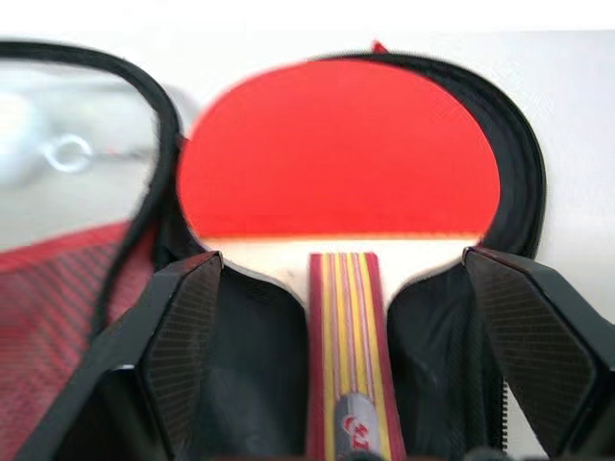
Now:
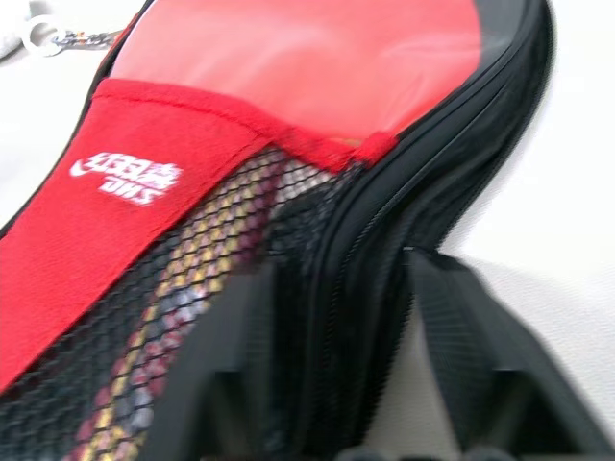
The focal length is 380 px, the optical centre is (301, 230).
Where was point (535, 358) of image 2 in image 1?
on the gripper
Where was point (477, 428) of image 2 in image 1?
on the gripper
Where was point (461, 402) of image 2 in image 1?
on the gripper
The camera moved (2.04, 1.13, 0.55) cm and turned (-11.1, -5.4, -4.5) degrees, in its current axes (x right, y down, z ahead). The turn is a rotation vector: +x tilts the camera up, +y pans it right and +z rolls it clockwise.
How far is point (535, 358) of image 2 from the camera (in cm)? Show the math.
Same point in image 1: it moves with the camera, so can't triangulate
Depth ≈ 6.1 cm
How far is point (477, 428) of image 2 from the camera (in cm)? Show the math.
Same point in image 1: it moves with the camera, so can't triangulate
Depth ≈ 6.5 cm
